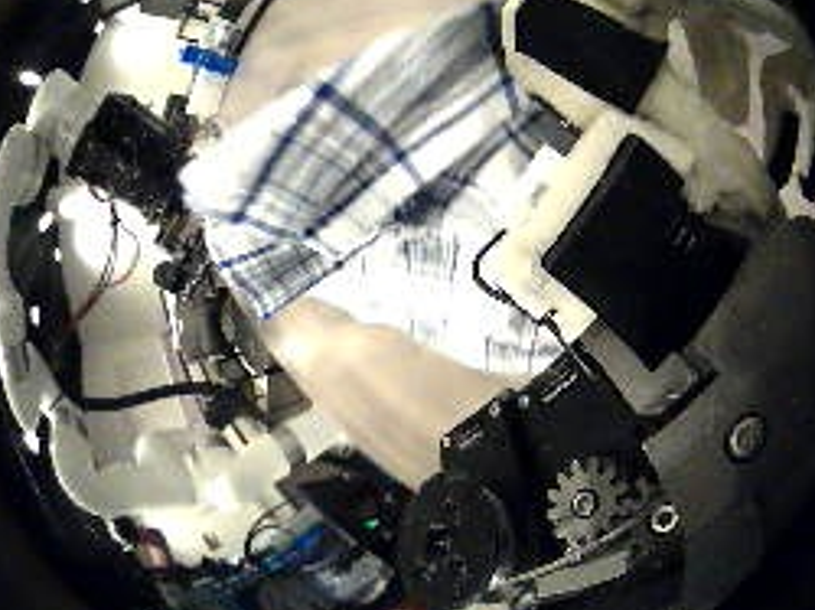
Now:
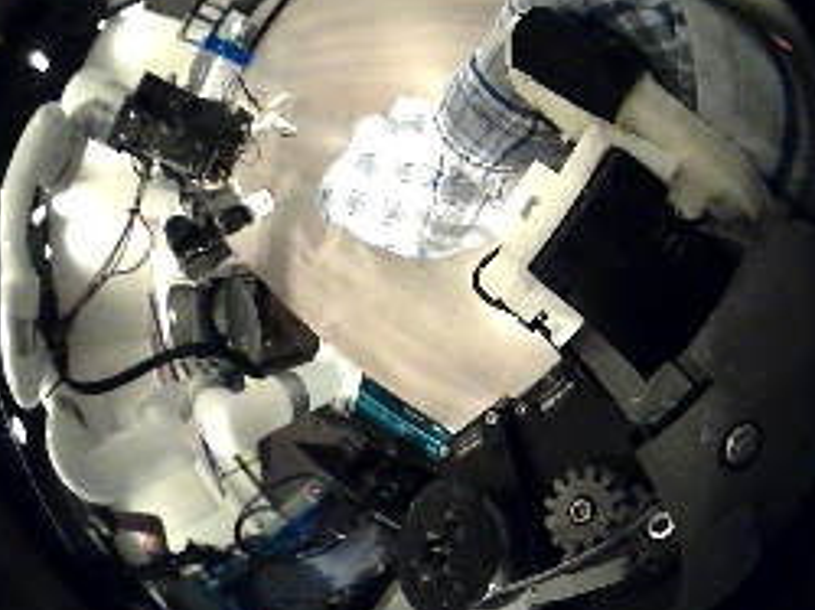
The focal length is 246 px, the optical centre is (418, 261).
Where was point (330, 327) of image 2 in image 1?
[320, 396]
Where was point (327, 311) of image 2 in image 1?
[316, 380]
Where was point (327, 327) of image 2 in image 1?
[317, 395]
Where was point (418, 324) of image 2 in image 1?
[406, 420]
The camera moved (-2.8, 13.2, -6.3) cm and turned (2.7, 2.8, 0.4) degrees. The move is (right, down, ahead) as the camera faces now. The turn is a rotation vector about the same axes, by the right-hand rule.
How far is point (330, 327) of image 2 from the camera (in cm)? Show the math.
Same point in image 1: (320, 396)
Lens distortion: too large to triangulate
Estimated depth ~ 41.7 cm
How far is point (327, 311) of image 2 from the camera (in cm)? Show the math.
Same point in image 1: (316, 380)
Lens distortion: too large to triangulate
Estimated depth ~ 41.9 cm
